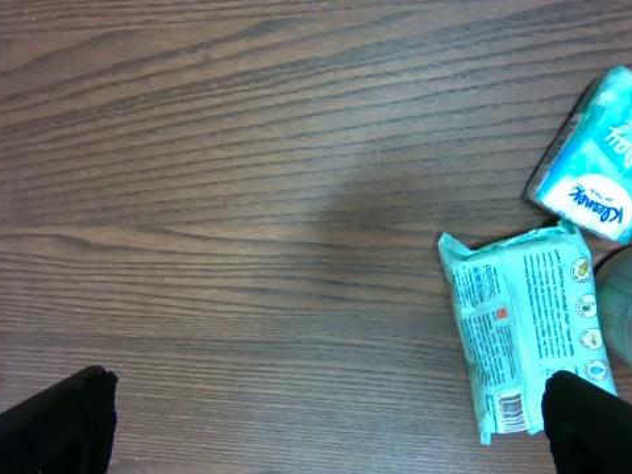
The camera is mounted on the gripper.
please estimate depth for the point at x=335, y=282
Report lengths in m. Maybe 0.260 m.
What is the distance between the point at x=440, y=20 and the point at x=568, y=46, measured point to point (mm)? About 70 mm apart.
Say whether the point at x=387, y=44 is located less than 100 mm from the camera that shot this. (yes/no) no
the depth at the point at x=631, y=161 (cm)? Roughly 19.7 cm from the viewpoint.
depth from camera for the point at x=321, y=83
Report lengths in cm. Approximately 24.6 cm.
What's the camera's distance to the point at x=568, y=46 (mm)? The point at x=568, y=46 sits about 220 mm away.
